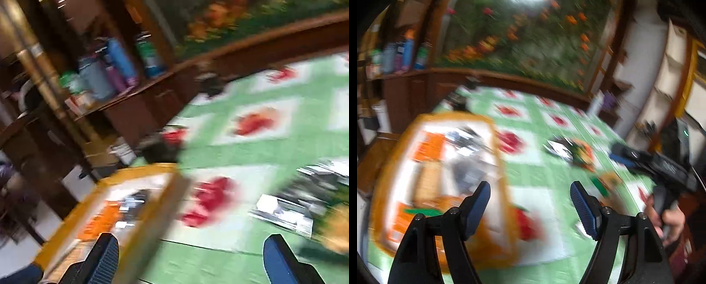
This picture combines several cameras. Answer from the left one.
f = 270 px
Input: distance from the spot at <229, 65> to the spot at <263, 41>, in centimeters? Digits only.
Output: 24.1
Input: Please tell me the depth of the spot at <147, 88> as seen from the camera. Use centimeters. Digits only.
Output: 160.0
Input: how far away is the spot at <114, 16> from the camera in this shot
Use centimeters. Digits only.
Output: 158.1
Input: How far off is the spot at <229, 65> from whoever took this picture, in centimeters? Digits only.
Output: 137.4
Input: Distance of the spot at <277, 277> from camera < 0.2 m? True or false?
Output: true
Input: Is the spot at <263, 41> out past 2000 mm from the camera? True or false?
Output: false
